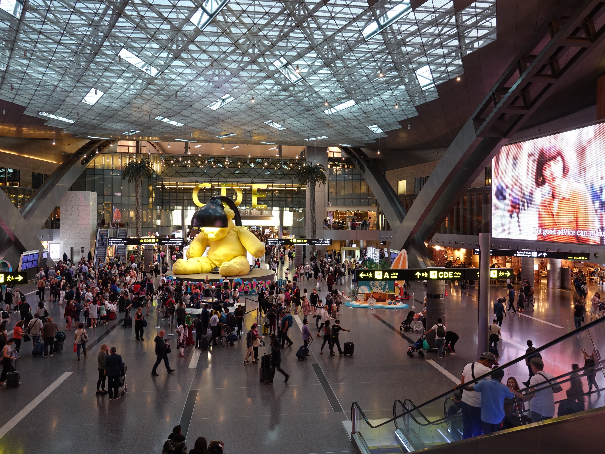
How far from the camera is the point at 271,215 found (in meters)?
60.1

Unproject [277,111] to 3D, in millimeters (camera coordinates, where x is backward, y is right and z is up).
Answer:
(-26122, -1420, 6635)

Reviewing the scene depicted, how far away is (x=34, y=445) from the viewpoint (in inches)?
302

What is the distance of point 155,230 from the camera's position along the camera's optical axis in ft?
171

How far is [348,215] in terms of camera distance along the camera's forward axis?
51960mm

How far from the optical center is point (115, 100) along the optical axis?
24110mm

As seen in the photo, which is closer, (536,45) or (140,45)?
(536,45)

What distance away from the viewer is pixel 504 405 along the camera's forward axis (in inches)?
193

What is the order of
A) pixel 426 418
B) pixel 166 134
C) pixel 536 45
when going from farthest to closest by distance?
pixel 166 134
pixel 536 45
pixel 426 418

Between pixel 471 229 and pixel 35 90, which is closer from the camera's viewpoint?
pixel 35 90

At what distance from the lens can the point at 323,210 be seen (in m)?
47.0

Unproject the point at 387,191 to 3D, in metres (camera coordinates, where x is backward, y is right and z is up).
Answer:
(-31.78, 5.93, 2.52)

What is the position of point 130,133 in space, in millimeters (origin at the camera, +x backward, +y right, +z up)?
(-33350, -12584, 6847)

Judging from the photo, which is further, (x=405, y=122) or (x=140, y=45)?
(x=405, y=122)

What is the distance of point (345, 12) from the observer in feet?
47.3

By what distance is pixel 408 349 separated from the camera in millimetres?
13881

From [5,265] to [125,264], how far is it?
1275 cm

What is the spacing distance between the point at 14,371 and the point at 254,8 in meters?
12.0

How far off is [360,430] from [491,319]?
1280cm

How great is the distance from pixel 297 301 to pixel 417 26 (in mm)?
12045

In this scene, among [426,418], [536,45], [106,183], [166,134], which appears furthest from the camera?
[106,183]

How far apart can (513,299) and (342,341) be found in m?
9.94

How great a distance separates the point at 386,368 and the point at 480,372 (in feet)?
18.0
